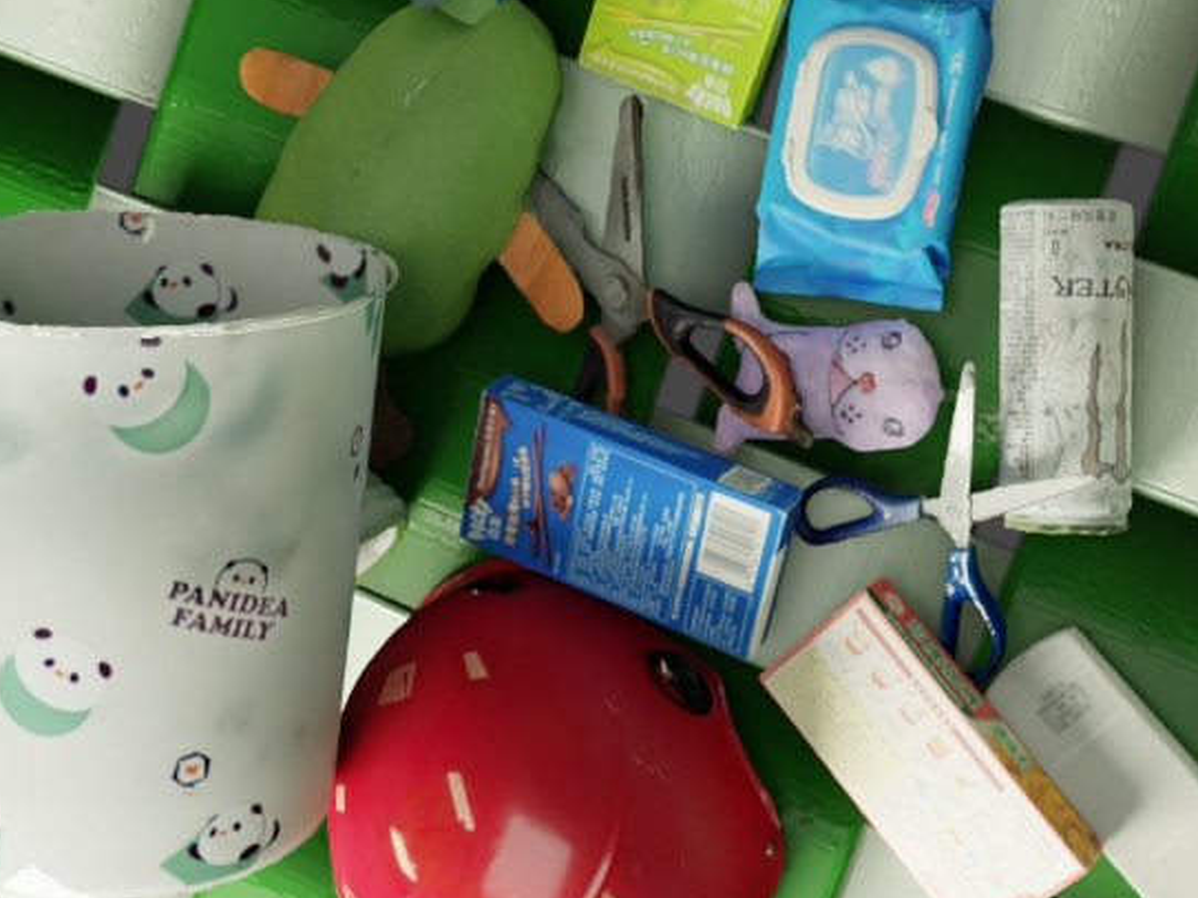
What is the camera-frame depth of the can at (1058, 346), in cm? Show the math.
Opposite edges: (1066, 200), (1066, 534)
Actual span across the view ≈ 14.9 cm
Span in the image = 534 − 200 = 334 px
Focal length ≈ 2030 px
Depth = focal length × actual span ÷ span in the image = 2030 × 14.9 ÷ 334 = 90.6 cm
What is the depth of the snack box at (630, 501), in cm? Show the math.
Opposite edges: (472, 456), (780, 577)
Actual span across the view ≈ 15.5 cm
Span in the image = √((780 − 472)² + (577 − 456)²) = 331 px
Depth = focal length × actual span ÷ span in the image = 2030 × 15.5 ÷ 331 = 95.1 cm
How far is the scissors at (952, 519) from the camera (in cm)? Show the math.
Opposite edges: (807, 488), (1006, 644)
Actual span across the view ≈ 11.3 cm
Span in the image = √((1006 − 807)² + (644 − 488)²) = 253 px
Depth = focal length × actual span ÷ span in the image = 2030 × 11.3 ÷ 253 = 90.7 cm
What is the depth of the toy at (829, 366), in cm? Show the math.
Opposite edges: (718, 408), (939, 407)
Actual span across the view ≈ 10.3 cm
Span in the image = √((939 − 718)² + (408 − 407)²) = 221 px
Depth = focal length × actual span ÷ span in the image = 2030 × 10.3 ÷ 221 = 94.6 cm
